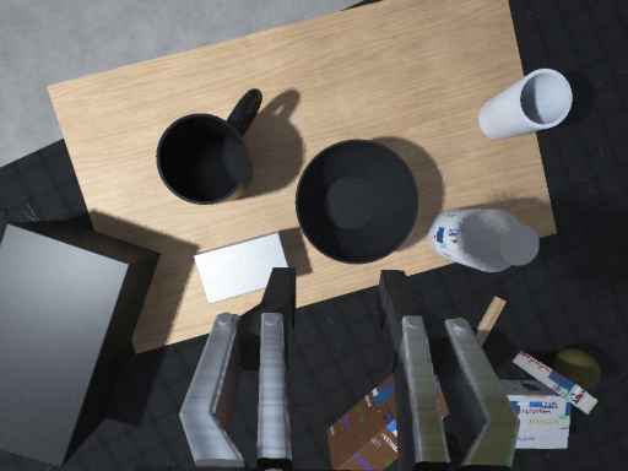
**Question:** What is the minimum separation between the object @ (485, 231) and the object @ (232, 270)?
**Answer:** 143 mm

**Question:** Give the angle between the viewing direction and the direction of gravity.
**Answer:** 6 degrees

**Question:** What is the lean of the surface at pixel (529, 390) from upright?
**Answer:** 2 degrees

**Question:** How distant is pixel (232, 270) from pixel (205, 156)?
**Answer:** 113 mm

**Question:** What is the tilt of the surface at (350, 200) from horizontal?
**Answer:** 0 degrees

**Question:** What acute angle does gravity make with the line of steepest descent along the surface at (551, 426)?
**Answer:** 90 degrees

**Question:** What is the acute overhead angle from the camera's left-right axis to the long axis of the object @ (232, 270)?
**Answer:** 15 degrees

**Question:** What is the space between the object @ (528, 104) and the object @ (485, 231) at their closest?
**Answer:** 75 mm

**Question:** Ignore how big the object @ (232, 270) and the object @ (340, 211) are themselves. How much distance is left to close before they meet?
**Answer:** 24 mm

